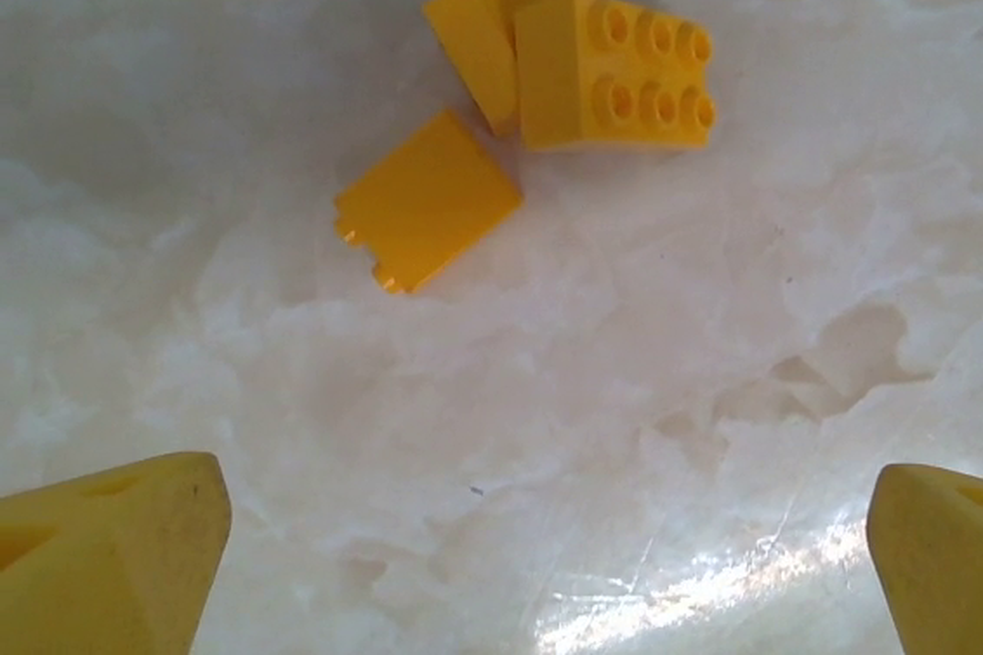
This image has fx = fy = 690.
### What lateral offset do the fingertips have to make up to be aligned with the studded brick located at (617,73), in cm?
1.5 cm right

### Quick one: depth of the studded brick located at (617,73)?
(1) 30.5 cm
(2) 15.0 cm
2

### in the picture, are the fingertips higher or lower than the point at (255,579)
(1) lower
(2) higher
2

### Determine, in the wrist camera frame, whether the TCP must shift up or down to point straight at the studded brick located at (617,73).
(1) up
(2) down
1

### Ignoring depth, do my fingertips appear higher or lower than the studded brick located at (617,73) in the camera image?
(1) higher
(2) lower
2

